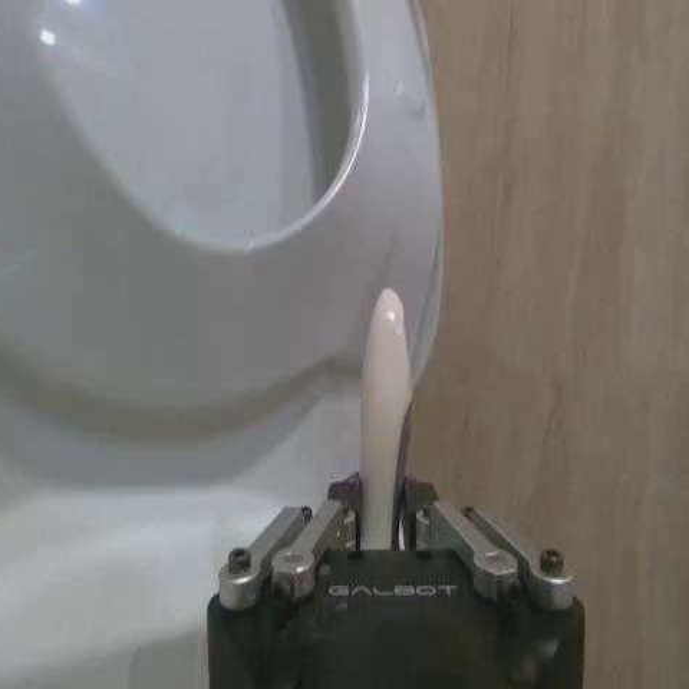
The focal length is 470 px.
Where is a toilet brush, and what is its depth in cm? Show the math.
Location: (385, 411)
Edge pixels: (360, 418), (404, 419)
Apparent span = sqrt((404 - 360)^2 + (419 - 418)^2) = 44 px
Actual span ≈ 1.9 cm
Depth = focal length * actual span / apparent span = 470 * 1.9 / 44 = 20.3 cm
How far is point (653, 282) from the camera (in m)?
0.54
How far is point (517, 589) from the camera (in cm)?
12.0
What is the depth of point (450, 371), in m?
0.74
